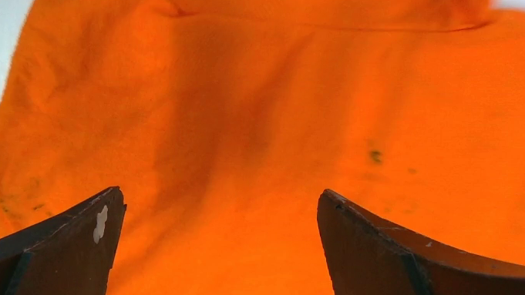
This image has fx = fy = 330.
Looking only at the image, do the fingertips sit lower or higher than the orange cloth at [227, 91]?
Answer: lower
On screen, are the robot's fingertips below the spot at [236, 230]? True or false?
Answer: false
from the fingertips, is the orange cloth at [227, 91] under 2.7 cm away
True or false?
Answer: false
